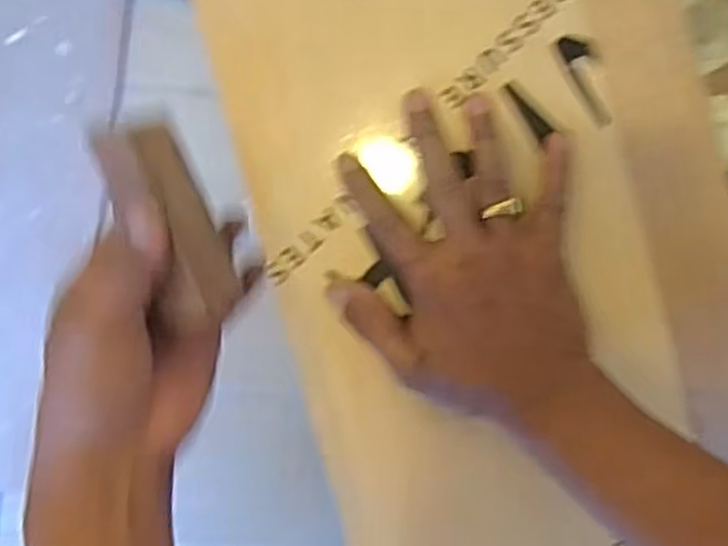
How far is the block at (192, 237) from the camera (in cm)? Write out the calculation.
Edges: (133, 123), (217, 326)
True size ≈ 11.2 cm
Size in pixels = √((217 − 133)² + (326 − 123)²) = 220 px
Focal length ≈ 790 px
Distance = focal length × true size ÷ size in pixels = 790 × 11.2 ÷ 220 = 40.2 cm
